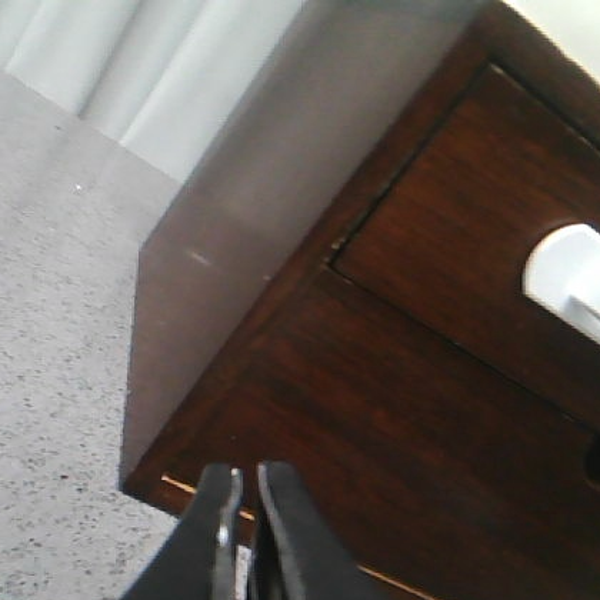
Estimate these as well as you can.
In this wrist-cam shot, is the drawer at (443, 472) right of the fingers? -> Yes.
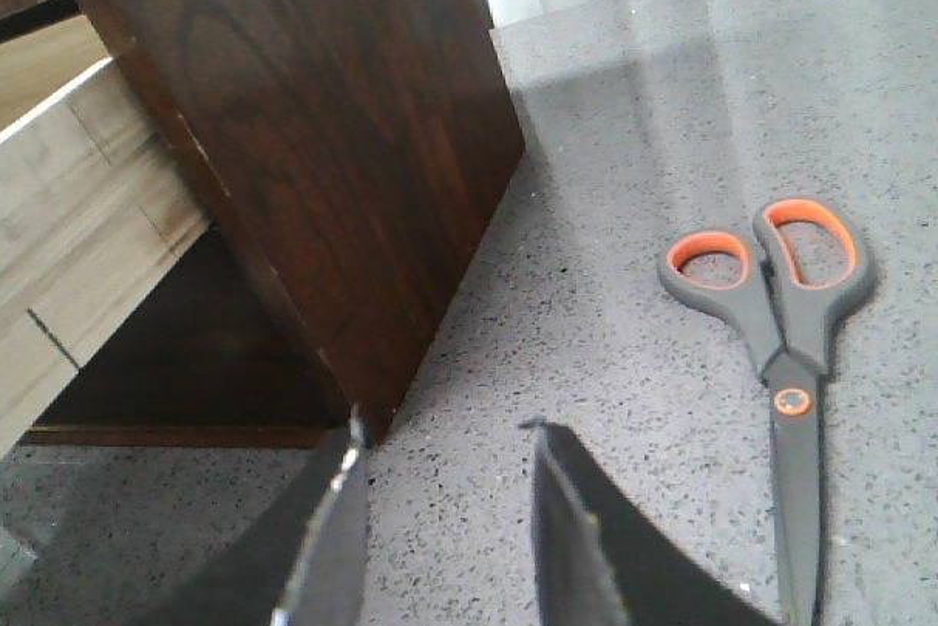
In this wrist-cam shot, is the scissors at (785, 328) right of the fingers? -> Yes.
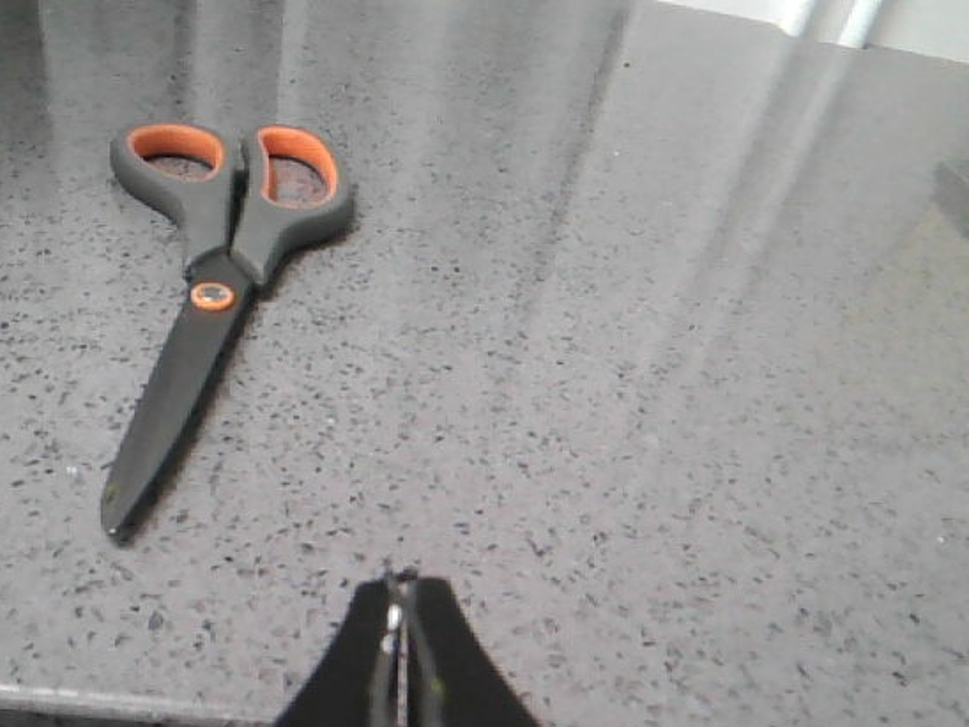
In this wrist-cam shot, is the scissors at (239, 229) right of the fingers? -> No.
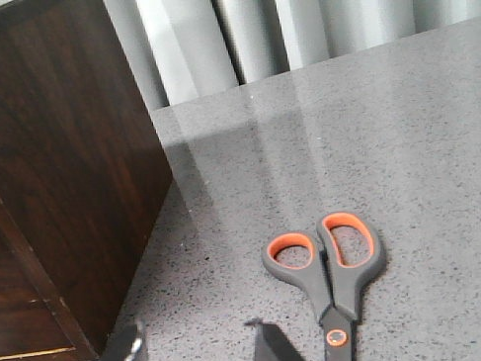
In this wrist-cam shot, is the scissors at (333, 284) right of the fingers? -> Yes.
